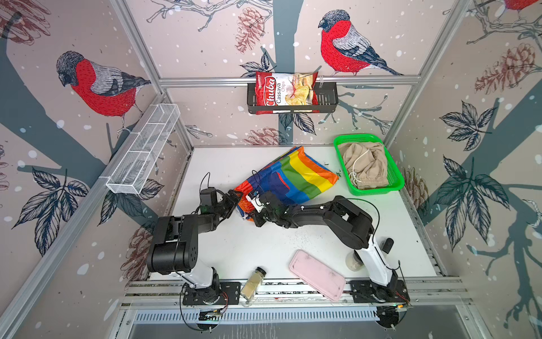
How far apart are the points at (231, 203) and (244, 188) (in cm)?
12.8
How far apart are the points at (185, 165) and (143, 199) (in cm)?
38.6
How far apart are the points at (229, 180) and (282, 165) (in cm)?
29.0
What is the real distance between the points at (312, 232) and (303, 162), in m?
0.40
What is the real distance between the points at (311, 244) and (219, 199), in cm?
43.4
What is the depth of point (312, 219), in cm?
63.8
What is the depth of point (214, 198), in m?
0.78
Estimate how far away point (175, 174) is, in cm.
117.0
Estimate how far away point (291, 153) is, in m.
1.14
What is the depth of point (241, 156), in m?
1.20
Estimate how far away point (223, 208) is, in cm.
83.3
